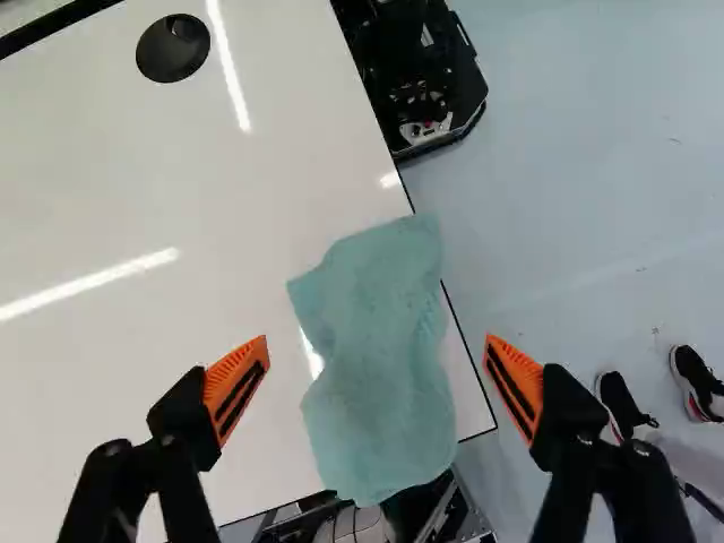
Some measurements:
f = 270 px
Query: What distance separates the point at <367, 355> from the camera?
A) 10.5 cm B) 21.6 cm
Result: B) 21.6 cm
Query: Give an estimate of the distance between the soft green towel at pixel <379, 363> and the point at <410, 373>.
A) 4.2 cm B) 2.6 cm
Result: B) 2.6 cm
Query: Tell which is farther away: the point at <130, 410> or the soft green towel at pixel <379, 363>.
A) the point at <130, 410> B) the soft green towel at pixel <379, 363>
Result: A) the point at <130, 410>
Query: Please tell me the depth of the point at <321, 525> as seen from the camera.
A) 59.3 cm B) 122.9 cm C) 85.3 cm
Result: A) 59.3 cm
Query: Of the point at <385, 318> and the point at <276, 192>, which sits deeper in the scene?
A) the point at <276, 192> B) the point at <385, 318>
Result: A) the point at <276, 192>
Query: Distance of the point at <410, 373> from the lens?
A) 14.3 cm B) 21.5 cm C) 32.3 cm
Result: B) 21.5 cm
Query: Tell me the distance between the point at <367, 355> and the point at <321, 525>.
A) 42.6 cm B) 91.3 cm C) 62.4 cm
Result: C) 62.4 cm
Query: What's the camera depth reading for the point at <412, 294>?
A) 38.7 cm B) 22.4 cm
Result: B) 22.4 cm
